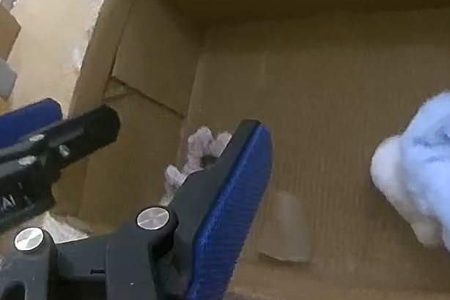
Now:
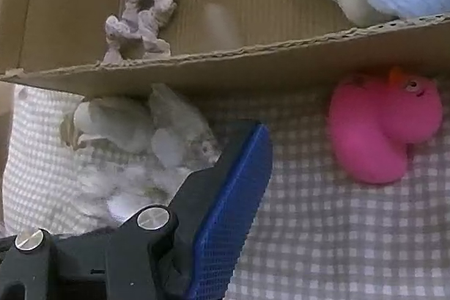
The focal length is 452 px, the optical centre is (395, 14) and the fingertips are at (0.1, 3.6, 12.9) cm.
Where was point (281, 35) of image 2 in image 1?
[351, 240]
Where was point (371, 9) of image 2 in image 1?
[446, 249]
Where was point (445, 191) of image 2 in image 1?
out of view
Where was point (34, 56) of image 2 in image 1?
[91, 205]
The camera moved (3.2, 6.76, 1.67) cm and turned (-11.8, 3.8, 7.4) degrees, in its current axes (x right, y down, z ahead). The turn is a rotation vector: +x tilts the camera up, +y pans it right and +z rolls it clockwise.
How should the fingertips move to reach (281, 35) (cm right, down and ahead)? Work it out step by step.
Match in image 1: (351, 240)
Lens distortion: too large to triangulate
Depth ≈ 24.1 cm
Right of the camera = (x − centre x) × depth / focal length = (281 − 395) × 24.1 / 452 = -6.1 cm
Down from the camera = (y − centre y) × depth / focal length = (35 − 14) × 24.1 / 452 = 1.1 cm
Offset = (right, down, depth) − fingertips = (-6.1, 1.1, 24.1) − (0.1, 3.6, 12.9) = (-6.2, -2.5, 11.2) cm
If I closed now, would that point be between the fingertips? no
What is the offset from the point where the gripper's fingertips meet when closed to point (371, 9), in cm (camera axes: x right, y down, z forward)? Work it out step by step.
Match in image 1: (446, 249)
Lens distortion: too large to triangulate
Depth ≈ 20.6 cm
Right of the camera = (x − centre x) × depth / focal length = (371 − 395) × 20.6 / 452 = -1.1 cm
Down from the camera = (y − centre y) × depth / focal length = (9 − 14) × 20.6 / 452 = -0.2 cm
Offset = (right, down, depth) − fingertips = (-1.1, -0.2, 20.6) − (0.1, 3.6, 12.9) = (-1.2, -3.8, 7.7) cm
If I closed now, would that point be between the fingertips? no
